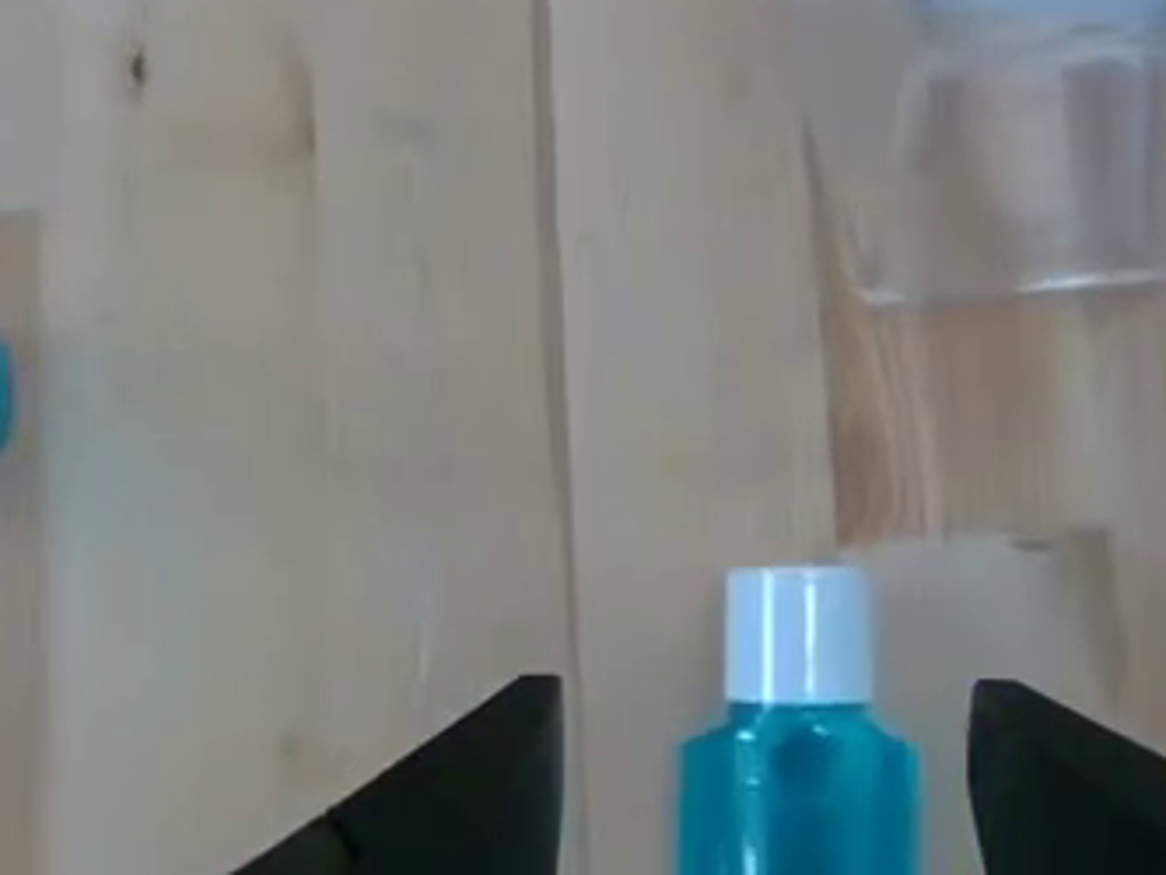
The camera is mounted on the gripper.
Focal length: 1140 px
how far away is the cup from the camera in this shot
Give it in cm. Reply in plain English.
Its depth is about 18.6 cm.
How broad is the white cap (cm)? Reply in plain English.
I'd estimate 2.1 cm.
